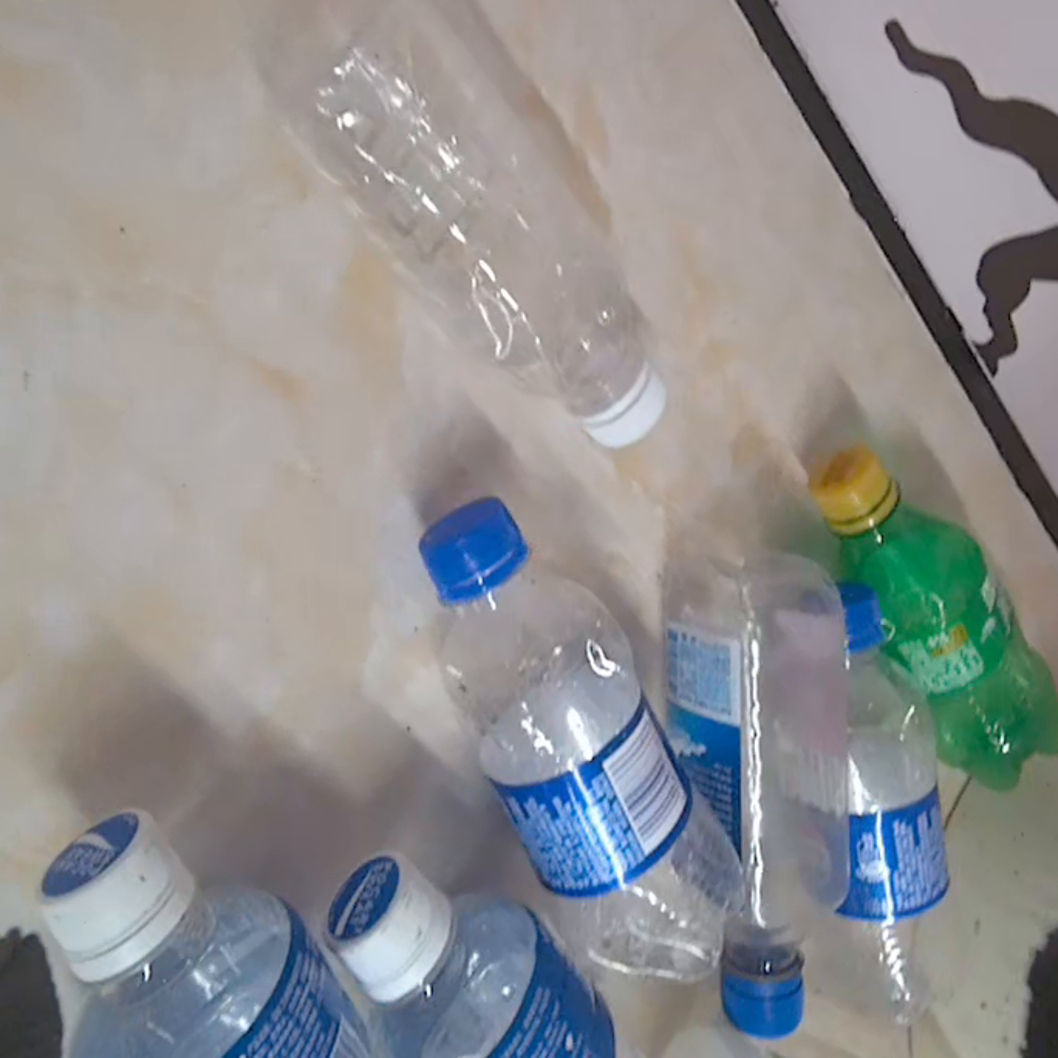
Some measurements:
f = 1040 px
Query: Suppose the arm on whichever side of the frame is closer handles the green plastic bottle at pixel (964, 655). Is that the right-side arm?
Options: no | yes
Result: yes
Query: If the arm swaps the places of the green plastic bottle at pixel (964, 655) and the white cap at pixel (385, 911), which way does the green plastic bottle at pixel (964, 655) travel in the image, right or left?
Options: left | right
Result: left
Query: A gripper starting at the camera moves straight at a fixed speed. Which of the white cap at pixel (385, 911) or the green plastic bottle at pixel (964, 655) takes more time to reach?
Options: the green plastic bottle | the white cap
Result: the green plastic bottle
